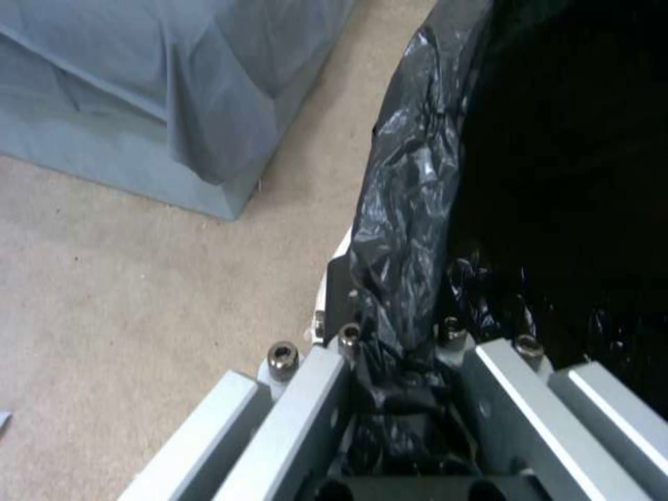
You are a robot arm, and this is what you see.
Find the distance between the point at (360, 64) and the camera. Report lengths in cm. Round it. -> Looks like 86cm.
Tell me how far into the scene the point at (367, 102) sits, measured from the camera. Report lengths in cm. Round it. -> Estimated at 78cm.
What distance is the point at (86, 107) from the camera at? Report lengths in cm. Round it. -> 53cm from the camera.
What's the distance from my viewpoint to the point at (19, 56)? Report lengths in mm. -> Roughly 530mm.
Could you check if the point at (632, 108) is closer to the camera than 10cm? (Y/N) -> N
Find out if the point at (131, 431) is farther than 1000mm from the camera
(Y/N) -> N
